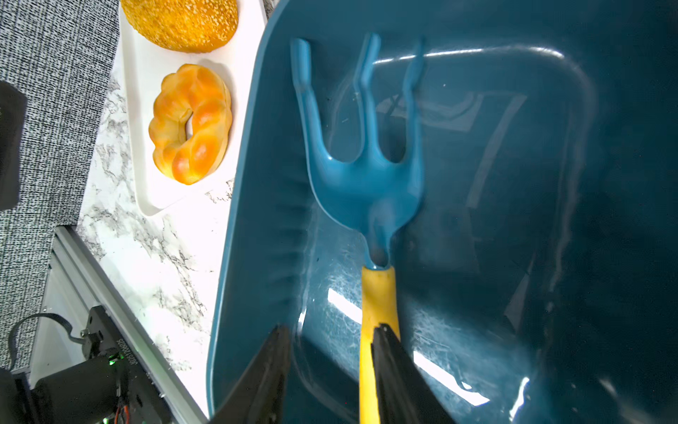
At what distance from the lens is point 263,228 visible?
14.1 cm

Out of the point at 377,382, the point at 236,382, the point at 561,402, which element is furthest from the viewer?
the point at 236,382

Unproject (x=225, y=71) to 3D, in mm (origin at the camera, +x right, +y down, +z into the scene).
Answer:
(-101, -120, 229)

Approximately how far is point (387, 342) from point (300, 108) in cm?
11.4

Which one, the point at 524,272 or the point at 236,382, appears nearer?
the point at 524,272

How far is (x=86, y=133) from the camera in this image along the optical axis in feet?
1.378

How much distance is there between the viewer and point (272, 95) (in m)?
0.129

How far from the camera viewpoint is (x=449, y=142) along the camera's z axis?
0.425 ft

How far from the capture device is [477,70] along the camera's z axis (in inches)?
4.80

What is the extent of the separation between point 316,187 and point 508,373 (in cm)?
13.1

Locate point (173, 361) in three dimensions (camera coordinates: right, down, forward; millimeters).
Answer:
(-168, 156, 254)

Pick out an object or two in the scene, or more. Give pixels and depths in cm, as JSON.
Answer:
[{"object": "rake", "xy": [366, 184], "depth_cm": 13.2}, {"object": "storage box", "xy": [256, 227], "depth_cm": 13.6}]

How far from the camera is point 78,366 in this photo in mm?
269

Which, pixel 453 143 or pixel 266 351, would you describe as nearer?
pixel 266 351

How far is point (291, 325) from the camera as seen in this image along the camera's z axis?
17.1cm

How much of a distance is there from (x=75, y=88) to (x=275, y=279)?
0.500 m

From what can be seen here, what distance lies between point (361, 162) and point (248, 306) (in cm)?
10.3

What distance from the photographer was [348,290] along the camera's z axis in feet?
0.520
